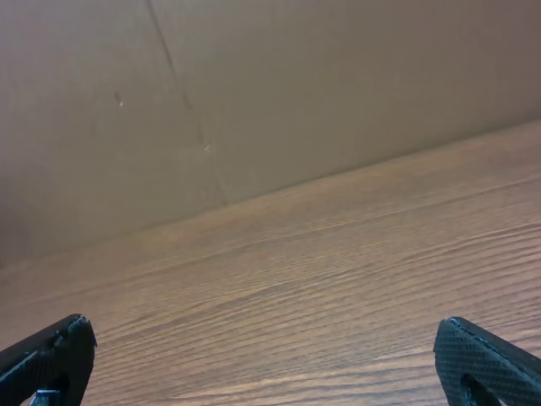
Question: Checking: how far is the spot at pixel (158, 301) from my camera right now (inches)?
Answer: 17.8

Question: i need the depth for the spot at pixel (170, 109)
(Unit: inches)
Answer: 22.4

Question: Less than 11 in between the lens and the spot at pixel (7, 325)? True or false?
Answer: false

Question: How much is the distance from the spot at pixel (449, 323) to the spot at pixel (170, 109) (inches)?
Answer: 21.6

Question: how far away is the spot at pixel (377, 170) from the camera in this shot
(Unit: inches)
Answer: 23.3

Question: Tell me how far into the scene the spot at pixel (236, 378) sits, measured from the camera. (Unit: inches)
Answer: 12.4

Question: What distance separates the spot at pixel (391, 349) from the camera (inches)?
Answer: 11.6

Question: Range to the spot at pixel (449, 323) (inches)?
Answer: 3.6

